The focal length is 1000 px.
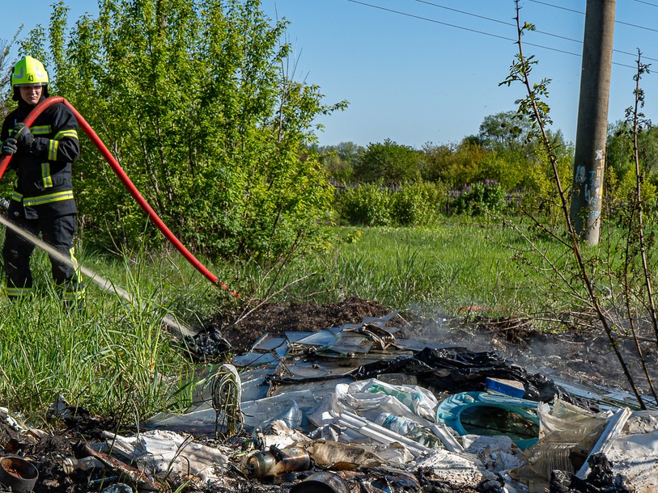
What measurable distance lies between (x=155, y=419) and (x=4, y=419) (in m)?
0.81

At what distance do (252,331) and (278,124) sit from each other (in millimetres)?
4332

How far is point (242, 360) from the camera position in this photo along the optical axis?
20.1 ft

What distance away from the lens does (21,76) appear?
7.92 m

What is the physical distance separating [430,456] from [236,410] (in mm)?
927

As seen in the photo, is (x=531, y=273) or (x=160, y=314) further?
(x=531, y=273)

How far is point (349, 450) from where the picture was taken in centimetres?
441

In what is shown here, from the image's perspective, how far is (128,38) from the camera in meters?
11.3

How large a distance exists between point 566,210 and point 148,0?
25.7 feet

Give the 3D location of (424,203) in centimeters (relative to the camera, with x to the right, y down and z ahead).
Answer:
(227, -102, 2515)

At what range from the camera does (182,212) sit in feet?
33.4

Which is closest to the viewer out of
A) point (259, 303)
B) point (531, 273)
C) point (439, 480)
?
point (439, 480)

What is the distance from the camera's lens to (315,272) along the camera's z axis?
8.66 m

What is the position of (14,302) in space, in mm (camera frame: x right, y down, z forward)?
(-1841, 325, 5670)

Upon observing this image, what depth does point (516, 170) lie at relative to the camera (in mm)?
31632

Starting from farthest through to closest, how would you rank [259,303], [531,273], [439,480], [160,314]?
[531,273]
[259,303]
[160,314]
[439,480]

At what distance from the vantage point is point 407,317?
7810 mm

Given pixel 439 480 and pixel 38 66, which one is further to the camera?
pixel 38 66

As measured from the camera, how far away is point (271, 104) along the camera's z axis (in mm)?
10656

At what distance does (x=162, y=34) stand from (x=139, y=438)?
695 cm

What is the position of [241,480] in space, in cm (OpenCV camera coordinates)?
(-36, 98, 409)

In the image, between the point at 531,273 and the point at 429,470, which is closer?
the point at 429,470

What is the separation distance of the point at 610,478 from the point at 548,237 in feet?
5.74
